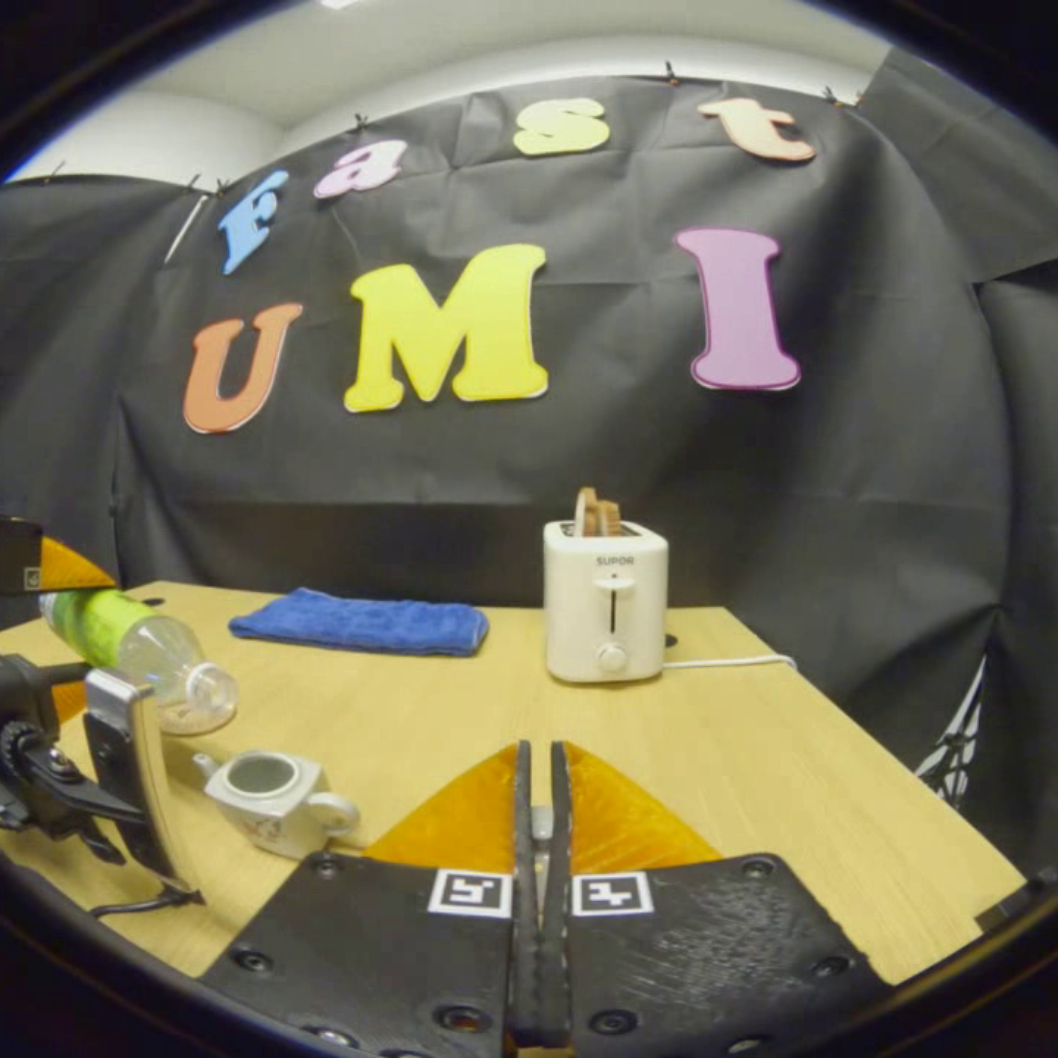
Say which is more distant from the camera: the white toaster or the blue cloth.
The blue cloth
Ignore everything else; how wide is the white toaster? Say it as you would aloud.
Five inches
